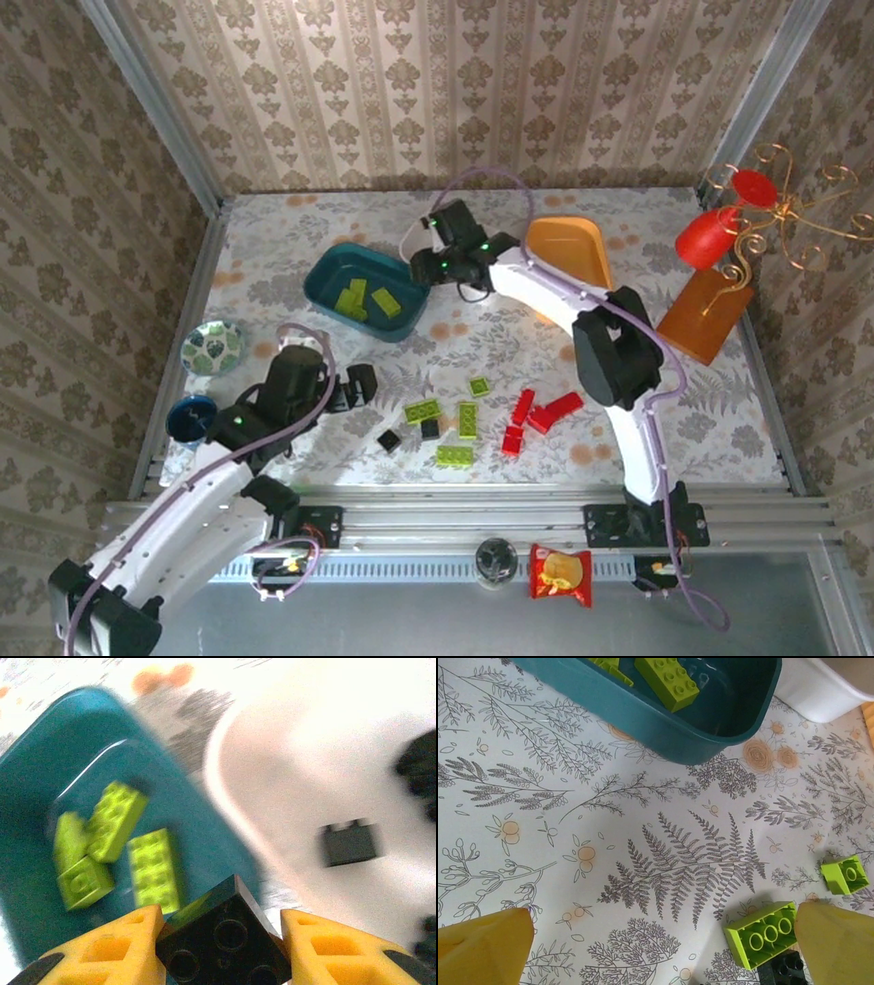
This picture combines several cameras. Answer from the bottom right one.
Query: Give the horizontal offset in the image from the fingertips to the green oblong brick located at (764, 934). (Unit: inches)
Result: Right: 3.3 inches.
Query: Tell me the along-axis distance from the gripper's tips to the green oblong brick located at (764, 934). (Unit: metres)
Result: About 0.083 metres.
